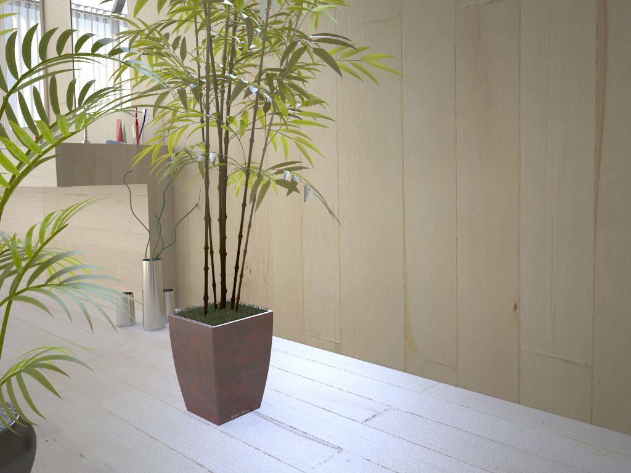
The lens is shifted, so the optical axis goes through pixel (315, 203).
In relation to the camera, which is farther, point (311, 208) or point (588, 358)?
point (311, 208)

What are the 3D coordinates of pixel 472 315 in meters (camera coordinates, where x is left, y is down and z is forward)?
(-0.45, 0.32, 1.56)

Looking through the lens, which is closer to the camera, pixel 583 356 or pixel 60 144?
pixel 583 356

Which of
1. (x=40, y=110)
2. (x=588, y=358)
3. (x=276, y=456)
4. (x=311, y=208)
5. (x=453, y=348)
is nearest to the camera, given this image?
(x=40, y=110)

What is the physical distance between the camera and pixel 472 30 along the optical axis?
1511mm

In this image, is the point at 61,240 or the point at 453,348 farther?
the point at 61,240

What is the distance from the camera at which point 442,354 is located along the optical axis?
163cm

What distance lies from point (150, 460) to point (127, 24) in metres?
2.21

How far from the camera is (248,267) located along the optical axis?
222 cm

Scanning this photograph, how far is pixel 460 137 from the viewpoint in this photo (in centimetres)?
155

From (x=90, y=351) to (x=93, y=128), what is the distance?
1.51m

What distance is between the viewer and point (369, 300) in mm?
1809

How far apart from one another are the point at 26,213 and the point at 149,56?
2.41m

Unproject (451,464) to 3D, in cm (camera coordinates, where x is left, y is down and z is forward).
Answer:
(-30, 57, 118)

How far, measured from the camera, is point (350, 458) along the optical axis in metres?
1.21

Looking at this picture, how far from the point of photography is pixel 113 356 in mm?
1931

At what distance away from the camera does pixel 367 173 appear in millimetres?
1784

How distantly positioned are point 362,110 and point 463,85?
1.18 ft

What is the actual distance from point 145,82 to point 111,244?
82 cm

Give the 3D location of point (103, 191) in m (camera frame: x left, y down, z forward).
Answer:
(1.07, -0.06, 2.75)

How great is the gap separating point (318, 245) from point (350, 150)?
0.37m

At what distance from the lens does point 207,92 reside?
130cm

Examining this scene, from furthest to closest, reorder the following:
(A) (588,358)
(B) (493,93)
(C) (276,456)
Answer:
(B) (493,93)
(A) (588,358)
(C) (276,456)
